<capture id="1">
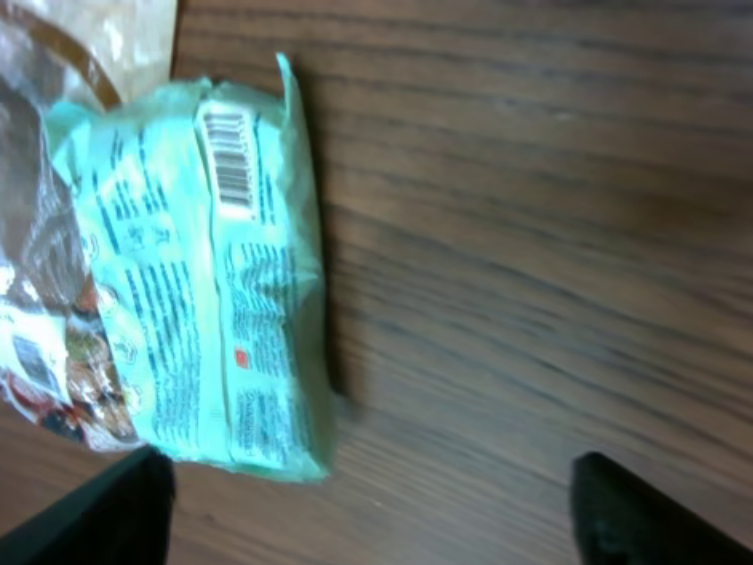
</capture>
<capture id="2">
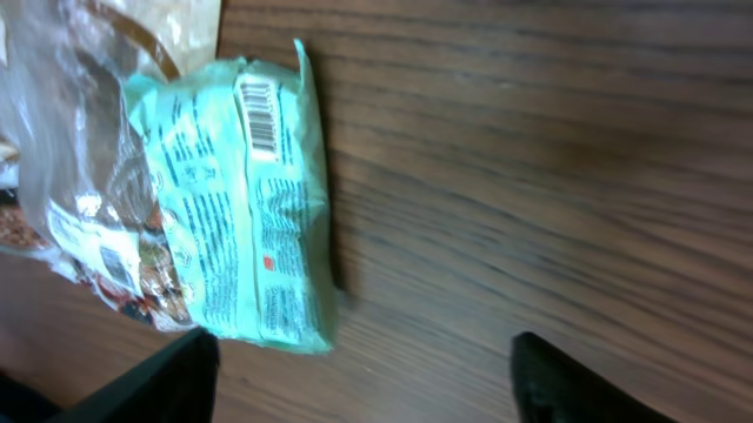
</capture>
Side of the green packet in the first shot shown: left.
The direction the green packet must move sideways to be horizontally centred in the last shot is right.
